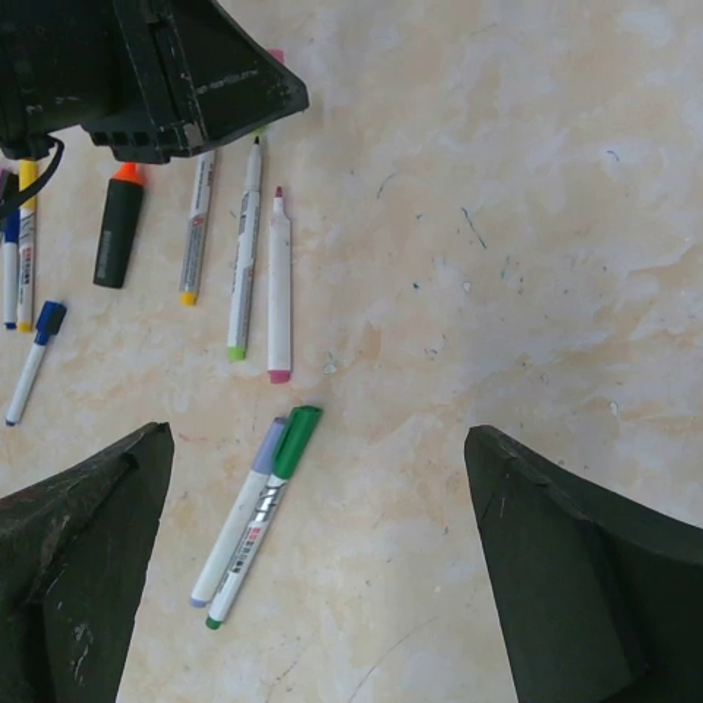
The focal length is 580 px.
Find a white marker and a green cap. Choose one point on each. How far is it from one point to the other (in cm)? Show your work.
White marker: pixel (216, 564), depth ≈ 32.4 cm
Green cap: pixel (303, 418), depth ≈ 30.2 cm
Difference in the image plane ≈ 9.9 cm
Depth difference = 32.4 − 30.2 = 2.2 cm
Straight-line distance = √(difference in the image plane² + depth difference²) = √(9.9² + 2.2²) = 10.1 cm
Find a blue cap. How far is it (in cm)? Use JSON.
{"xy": [53, 311], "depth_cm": 42.0}
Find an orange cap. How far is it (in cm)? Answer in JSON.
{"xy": [125, 175], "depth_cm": 38.8}
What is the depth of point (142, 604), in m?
0.363
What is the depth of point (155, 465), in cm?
13.5
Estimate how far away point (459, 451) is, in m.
0.269
